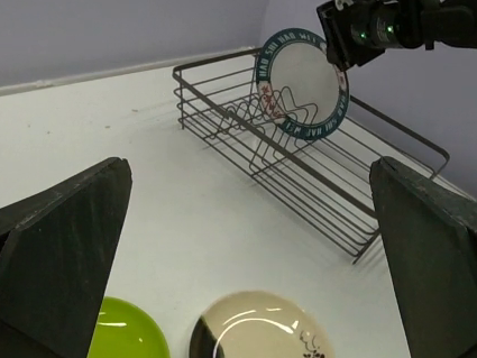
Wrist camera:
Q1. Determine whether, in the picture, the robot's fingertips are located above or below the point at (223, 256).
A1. Above.

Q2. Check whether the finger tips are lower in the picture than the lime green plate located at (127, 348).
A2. No.

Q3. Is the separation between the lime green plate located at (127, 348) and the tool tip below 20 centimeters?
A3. No.

